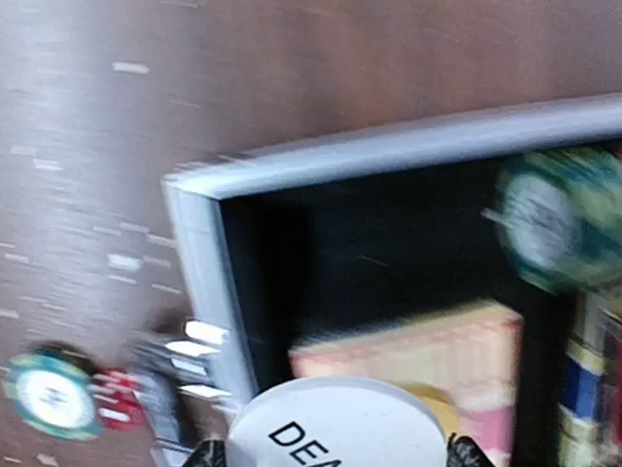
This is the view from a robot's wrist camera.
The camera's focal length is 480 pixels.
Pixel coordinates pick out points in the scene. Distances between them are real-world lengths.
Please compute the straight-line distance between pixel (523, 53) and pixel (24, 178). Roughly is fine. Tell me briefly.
169 mm or so.

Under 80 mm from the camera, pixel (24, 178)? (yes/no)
no

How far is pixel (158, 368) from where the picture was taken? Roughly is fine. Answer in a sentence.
Its depth is about 154 mm.

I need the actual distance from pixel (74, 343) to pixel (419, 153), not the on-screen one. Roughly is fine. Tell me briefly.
Looks like 135 mm.

